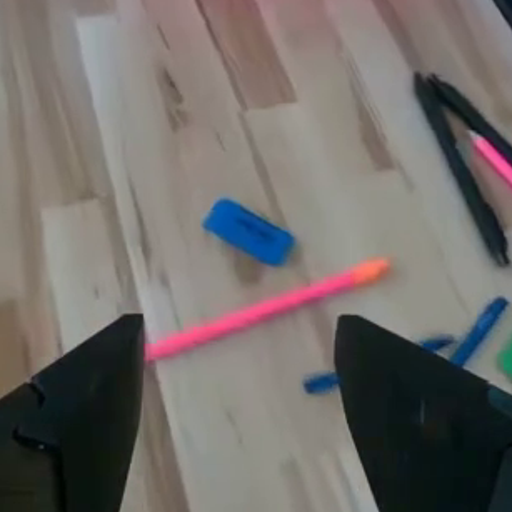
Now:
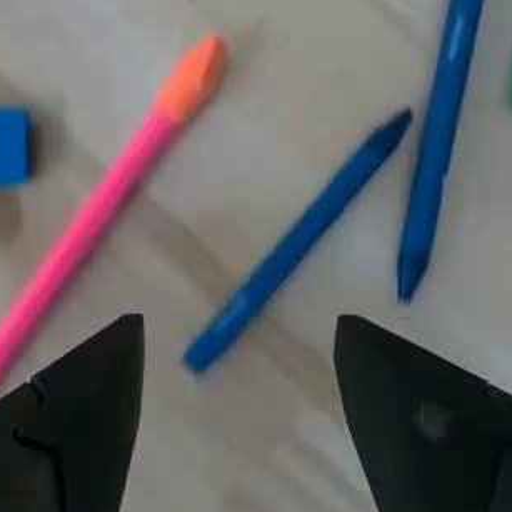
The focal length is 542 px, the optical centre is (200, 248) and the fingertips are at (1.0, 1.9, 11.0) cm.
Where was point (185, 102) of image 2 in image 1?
[363, 278]
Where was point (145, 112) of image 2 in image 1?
[340, 271]
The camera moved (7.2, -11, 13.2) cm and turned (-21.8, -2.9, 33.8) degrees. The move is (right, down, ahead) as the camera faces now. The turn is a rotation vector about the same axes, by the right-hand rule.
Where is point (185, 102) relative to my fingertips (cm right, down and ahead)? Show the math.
Match in image 1: (363, 278)
Lens distortion: small
With the camera's turn undone = (363, 278) rotated by (21.8, 2.9, -33.8) degrees = (332, -42)
Parallax in x = 332 − 185 = 147 px
Pixels from centre = 332 − 200 = 132 px
Depth = (focal length × move right − pixels from centre × move ahead) / parallax = (542 × 7.2 − 132 × 13.2) / 147 = (3902.4 − 1742.4) / 147 = 2160 / 147 = 14.7 cm
Right of the camera = (x − centre x) × depth / focal length = (185 − 200) × 14.7 / 542 = -0.4 cm
Down from the camera = (y − centre y) × depth / focal length = (102 − 248) × 14.7 / 542 = -4.0 cm
From the fingertips = (right, down, depth) − fingertips = (-0.4, -4.0, 14.7) − (1.0, 1.9, 11.0) = (-1.4, -5.9, 3.7) cm
Would closing now pinch that exact spot? no
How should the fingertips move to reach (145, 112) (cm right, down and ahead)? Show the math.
Match in image 1: (340, 271)
Lens distortion: small
With the camera's turn undone = (340, 271) rotated by (21.8, 2.9, -33.8) degrees = (306, -34)
Parallax in x = 306 − 145 = 161 px
Pixels from centre = 306 − 200 = 106 px
Depth = (focal length × move right − pixels from centre × move ahead) / parallax = (542 × 7.2 − 106 × 13.2) / 161 = (3902.4 − 1399.2) / 161 = 2503.2 / 161 = 15.5 cm
Right of the camera = (x − centre x) × depth / focal length = (145 − 200) × 15.5 / 542 = -1.6 cm
Down from the camera = (y − centre y) × depth / focal length = (112 − 248) × 15.5 / 542 = -3.9 cm
From the fingertips = (right, down, depth) − fingertips = (-1.6, -3.9, 15.5) − (1.0, 1.9, 11.0) = (-2.6, -5.8, 4.5) cm
Would closing now pinch that exact spot? no
